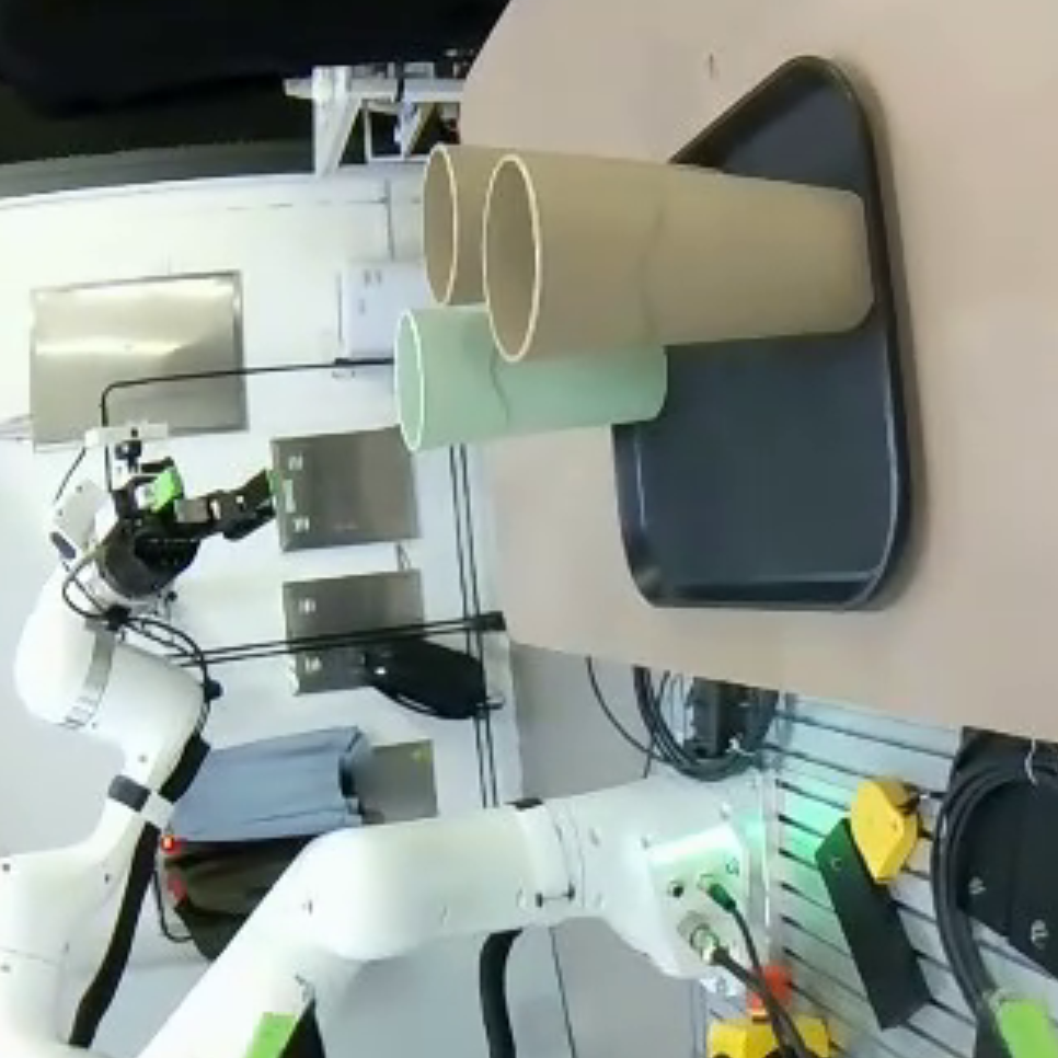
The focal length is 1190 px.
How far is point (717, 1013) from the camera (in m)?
1.056
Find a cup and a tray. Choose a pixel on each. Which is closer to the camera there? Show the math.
Cup: pixel (609, 257), depth ≈ 43.7 cm
Tray: pixel (763, 491), depth ≈ 62.2 cm
Comparison: 43.7 < 62.2
Answer: cup
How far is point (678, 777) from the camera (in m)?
1.067
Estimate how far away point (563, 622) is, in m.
1.002
